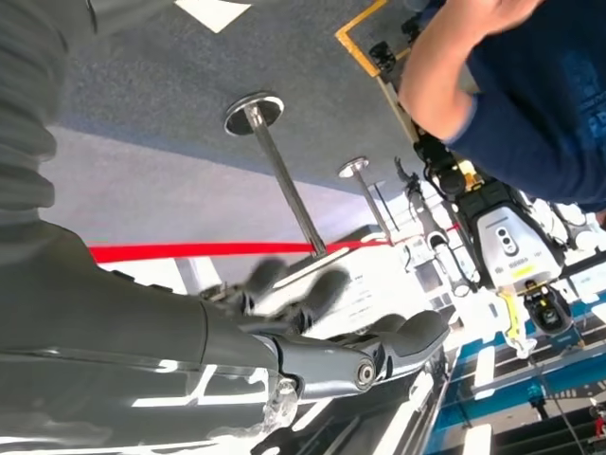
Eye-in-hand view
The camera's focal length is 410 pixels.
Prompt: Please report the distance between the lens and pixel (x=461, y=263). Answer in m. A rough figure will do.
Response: approximately 1.76 metres

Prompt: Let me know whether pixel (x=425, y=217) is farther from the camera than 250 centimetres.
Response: nope

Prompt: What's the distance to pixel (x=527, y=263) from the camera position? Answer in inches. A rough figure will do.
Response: approximately 63 inches

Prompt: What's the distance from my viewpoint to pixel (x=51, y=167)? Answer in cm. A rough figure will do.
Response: approximately 195 centimetres

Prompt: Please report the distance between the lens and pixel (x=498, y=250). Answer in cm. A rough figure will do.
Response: approximately 165 centimetres

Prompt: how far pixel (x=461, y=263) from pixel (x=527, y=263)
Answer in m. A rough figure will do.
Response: approximately 0.27 metres

